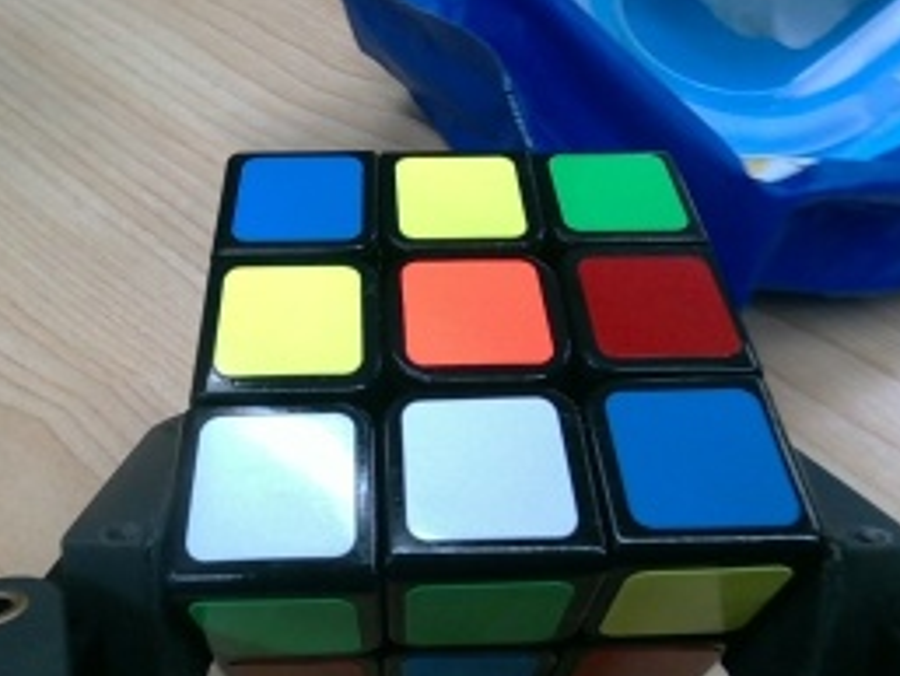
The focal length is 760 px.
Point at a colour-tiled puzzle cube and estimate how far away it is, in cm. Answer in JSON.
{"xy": [492, 523], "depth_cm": 6.3}
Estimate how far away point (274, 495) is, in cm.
6.6
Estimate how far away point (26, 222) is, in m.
0.17
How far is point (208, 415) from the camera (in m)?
0.07
